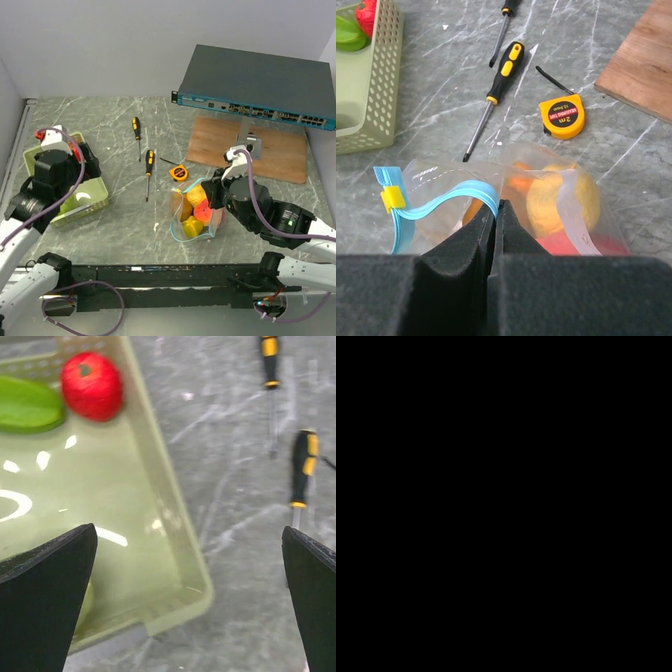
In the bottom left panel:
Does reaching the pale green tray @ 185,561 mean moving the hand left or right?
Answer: left
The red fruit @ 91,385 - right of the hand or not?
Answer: no
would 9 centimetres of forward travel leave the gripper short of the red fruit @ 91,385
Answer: yes
